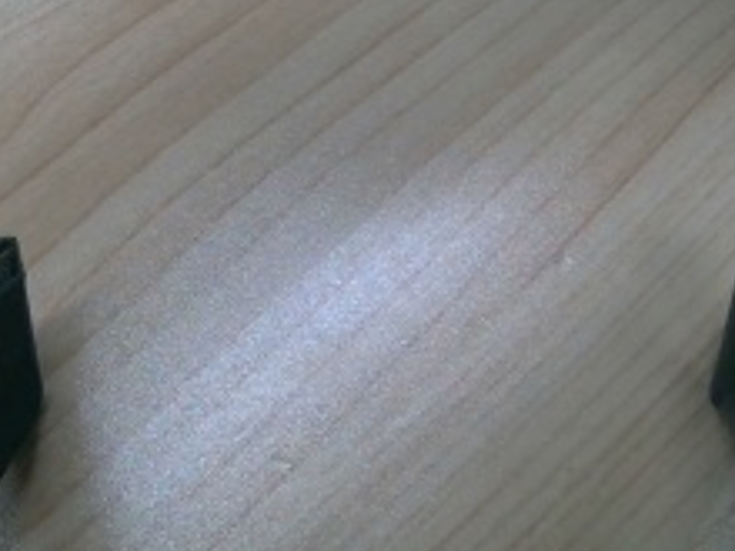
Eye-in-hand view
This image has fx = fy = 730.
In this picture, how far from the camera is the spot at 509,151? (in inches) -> 4.5 inches.
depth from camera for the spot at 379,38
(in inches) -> 4.8 inches.
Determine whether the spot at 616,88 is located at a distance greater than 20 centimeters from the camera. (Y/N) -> N.
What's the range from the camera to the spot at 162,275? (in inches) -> 4.1 inches.
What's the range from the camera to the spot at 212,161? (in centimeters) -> 11.1 centimeters.
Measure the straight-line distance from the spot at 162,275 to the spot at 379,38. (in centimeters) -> 5.4 centimeters.
